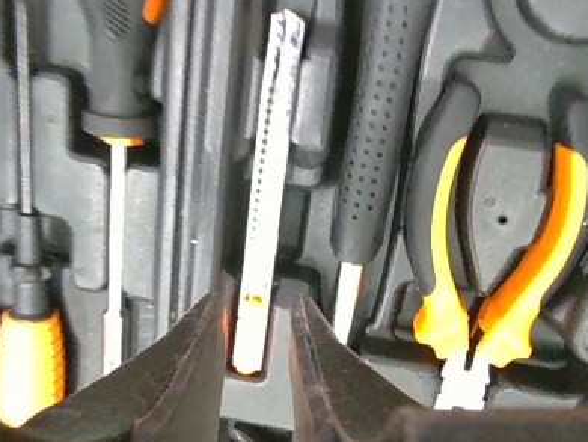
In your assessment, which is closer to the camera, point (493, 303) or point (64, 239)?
point (493, 303)

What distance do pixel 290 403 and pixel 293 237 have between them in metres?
0.06

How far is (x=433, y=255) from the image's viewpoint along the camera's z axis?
0.638ft

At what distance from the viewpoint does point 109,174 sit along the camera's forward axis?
0.681 ft

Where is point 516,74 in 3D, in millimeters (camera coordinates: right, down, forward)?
(72, -47, 192)

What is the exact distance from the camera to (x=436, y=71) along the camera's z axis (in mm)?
186

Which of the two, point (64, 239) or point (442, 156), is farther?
point (64, 239)

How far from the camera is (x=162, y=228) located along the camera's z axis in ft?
0.68

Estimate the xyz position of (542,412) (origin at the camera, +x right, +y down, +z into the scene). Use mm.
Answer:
(15, 11, 34)

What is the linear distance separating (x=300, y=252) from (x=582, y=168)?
10.0 centimetres

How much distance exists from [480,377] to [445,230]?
5.8cm

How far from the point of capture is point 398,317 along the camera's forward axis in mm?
224

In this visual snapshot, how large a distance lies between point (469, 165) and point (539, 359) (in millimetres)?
80

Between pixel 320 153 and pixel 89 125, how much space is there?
78 mm

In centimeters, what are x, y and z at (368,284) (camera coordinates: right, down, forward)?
(2.8, 2.4, 21.9)

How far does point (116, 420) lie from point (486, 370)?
0.17 metres

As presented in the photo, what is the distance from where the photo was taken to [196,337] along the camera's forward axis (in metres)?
0.11

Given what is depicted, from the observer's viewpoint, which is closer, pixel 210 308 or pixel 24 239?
pixel 210 308

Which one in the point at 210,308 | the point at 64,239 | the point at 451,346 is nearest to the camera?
the point at 210,308

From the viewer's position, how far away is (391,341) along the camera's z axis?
0.22 meters

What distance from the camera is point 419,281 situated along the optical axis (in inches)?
7.94

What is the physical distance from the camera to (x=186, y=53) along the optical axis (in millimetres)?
185

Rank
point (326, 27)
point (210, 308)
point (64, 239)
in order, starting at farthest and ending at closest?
point (64, 239) > point (326, 27) > point (210, 308)
